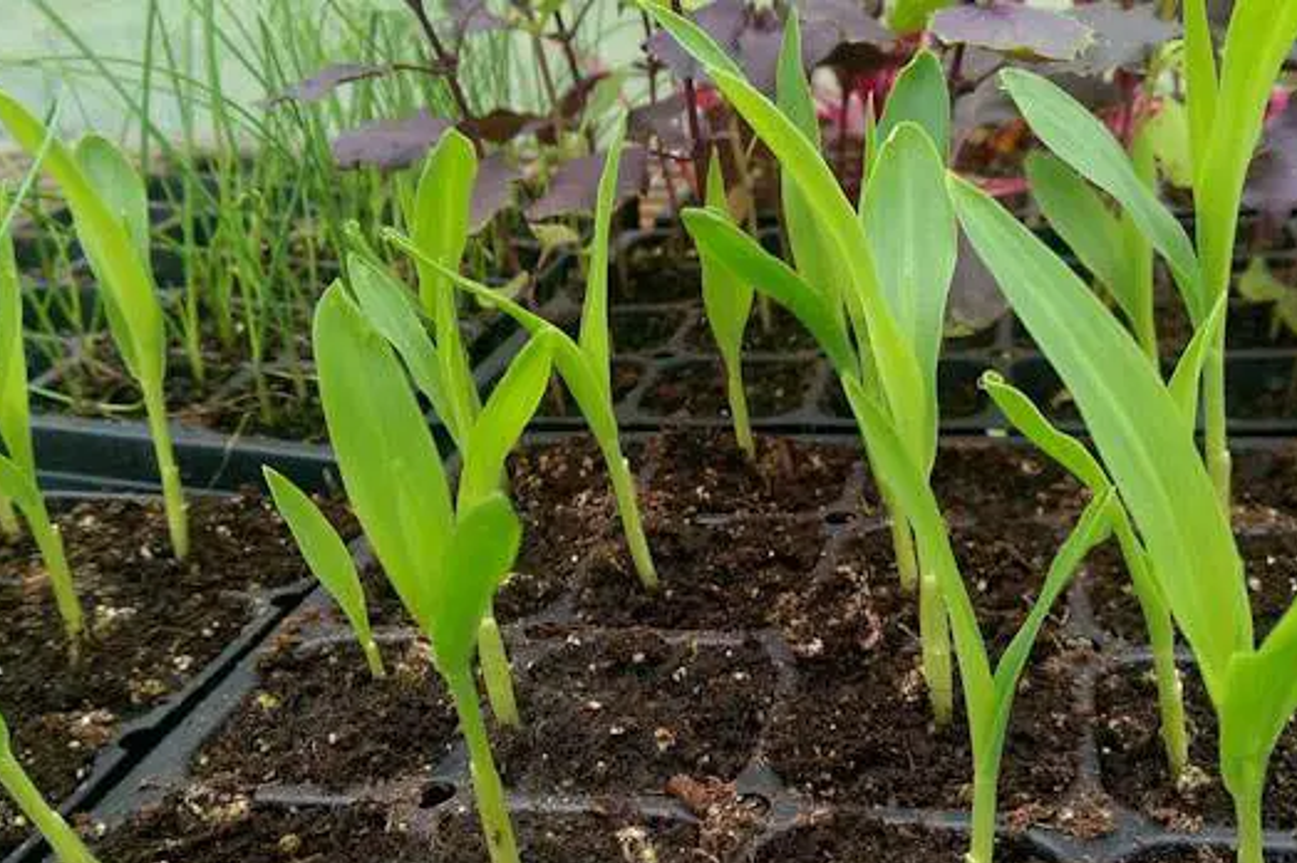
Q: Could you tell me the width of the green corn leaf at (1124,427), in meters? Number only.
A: 0.011
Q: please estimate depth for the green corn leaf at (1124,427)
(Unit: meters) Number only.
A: 0.217
